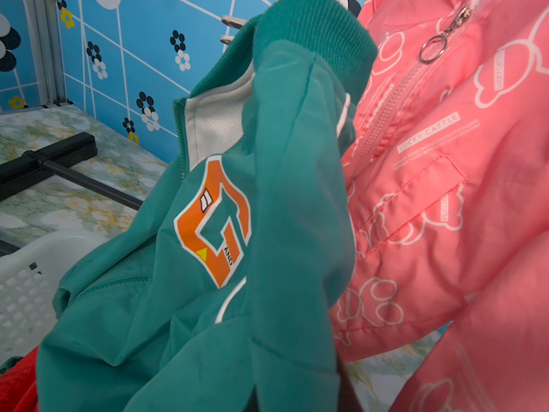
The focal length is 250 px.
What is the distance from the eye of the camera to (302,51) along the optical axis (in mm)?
102

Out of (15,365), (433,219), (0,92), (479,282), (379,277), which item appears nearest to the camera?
(479,282)

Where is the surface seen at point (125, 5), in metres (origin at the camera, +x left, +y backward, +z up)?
(0.321, -0.552, 0.406)

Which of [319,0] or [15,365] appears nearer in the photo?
[319,0]

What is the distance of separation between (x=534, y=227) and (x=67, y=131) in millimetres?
817

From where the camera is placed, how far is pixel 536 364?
0.104 meters

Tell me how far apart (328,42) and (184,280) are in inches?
7.69

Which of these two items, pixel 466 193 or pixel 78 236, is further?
pixel 78 236

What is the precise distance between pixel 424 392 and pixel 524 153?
140 mm

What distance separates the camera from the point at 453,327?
14.7 centimetres

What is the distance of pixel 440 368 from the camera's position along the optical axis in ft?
0.474

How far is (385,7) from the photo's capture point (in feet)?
0.874

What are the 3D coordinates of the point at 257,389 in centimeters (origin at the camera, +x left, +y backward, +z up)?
(0.4, -6.3, -4.1)

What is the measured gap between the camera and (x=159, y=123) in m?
0.645

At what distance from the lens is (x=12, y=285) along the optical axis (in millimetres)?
295

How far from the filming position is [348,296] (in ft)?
0.758

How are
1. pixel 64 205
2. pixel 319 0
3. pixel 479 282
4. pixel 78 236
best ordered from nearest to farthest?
pixel 319 0, pixel 479 282, pixel 78 236, pixel 64 205

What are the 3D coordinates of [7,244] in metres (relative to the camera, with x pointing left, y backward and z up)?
(0.360, -0.373, -0.048)

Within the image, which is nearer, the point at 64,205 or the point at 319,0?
the point at 319,0

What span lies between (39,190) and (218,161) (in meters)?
0.491

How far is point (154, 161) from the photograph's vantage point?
0.660 meters

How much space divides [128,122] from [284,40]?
2.330 feet

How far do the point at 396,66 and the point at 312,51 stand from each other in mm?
146
